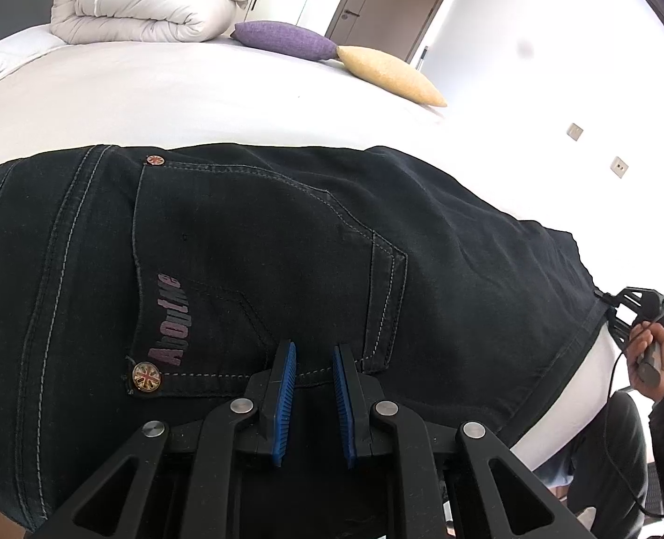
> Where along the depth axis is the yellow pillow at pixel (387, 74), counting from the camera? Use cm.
90.3 cm
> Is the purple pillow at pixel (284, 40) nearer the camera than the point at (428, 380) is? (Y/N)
N
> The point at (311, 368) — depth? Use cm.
12.9 cm
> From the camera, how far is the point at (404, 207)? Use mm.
210 mm
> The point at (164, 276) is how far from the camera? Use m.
0.114 m
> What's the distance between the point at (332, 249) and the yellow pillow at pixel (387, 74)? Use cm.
105.6 cm
